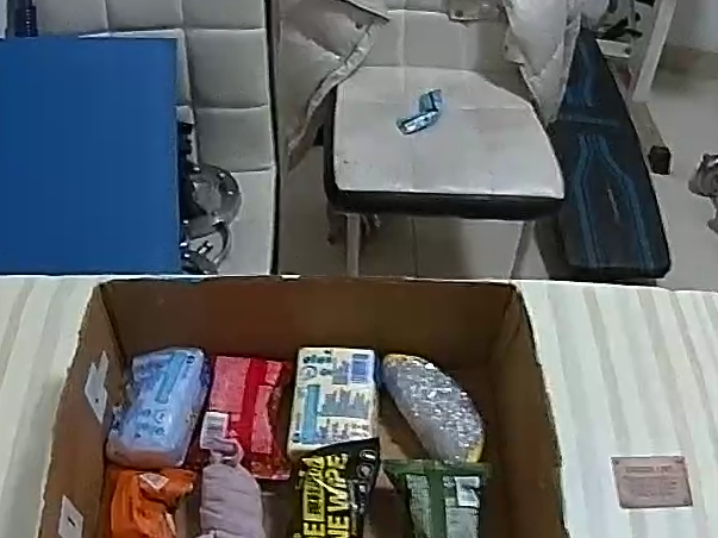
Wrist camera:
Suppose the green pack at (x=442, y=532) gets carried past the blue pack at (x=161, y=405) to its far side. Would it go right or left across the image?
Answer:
left
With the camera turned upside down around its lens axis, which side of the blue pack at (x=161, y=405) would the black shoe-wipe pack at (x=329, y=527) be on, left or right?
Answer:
left
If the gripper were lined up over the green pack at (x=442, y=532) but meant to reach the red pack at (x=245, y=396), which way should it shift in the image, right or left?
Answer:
left
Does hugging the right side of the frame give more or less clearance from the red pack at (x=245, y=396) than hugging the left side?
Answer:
more
